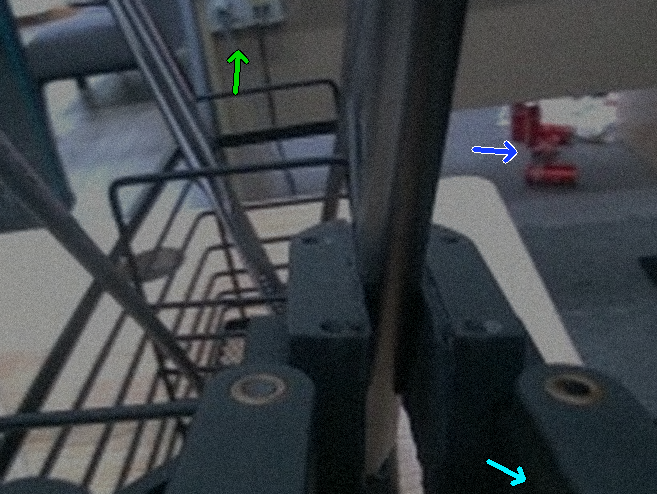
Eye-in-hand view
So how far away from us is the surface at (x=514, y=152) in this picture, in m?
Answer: That's 2.24 m.
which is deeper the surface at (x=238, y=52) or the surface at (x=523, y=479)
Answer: The surface at (x=238, y=52), it's more distant.
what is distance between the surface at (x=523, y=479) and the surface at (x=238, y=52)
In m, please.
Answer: Straight line: 1.62 m.
